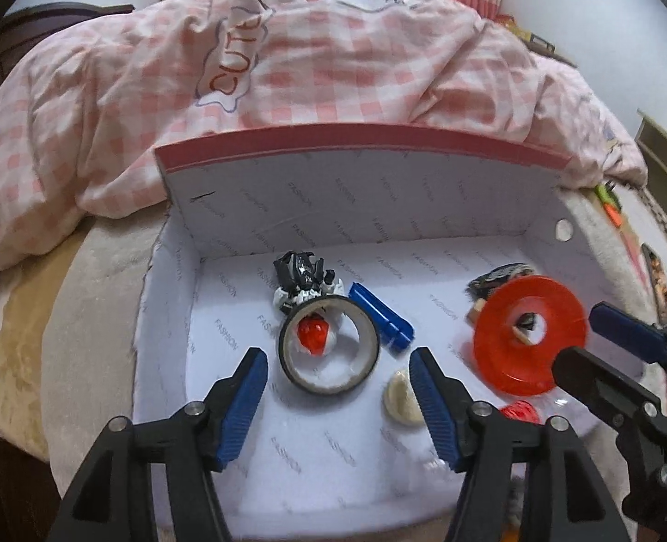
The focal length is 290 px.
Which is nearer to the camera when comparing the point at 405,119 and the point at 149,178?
the point at 149,178

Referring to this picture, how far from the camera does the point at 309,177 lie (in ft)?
0.500

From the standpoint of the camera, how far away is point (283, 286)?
0.148 m

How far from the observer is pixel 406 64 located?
20.8 cm

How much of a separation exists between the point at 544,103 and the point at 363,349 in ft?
1.145

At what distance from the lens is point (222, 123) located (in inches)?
8.17

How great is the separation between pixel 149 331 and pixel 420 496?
157mm

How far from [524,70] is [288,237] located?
351 millimetres

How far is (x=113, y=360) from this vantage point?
137 mm

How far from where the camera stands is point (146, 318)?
10.6 cm

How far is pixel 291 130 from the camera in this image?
0.126 m

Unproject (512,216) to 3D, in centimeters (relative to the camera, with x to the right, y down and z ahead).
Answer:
(14.8, -4.6, 19.8)

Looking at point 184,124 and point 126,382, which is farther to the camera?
point 184,124

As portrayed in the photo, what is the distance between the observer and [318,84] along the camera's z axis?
20.5cm

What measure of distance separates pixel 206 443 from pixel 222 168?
0.128 meters

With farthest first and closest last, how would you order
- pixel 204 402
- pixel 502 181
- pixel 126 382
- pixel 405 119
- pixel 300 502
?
pixel 405 119
pixel 502 181
pixel 126 382
pixel 300 502
pixel 204 402

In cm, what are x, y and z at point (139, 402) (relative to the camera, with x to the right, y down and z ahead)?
(-7.9, 5.2, 8.5)

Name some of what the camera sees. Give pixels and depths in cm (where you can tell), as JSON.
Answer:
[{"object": "tape roll", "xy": [328, 345]}, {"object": "open white box", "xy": [183, 264], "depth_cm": 15.5}]
